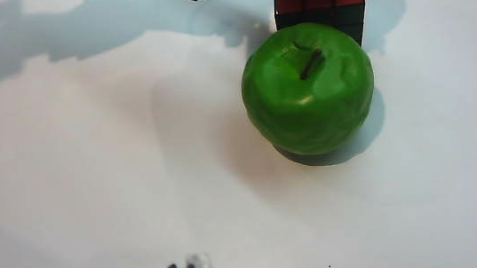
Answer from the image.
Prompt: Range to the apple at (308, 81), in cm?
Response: 23

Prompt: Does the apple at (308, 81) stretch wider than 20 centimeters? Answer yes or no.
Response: no

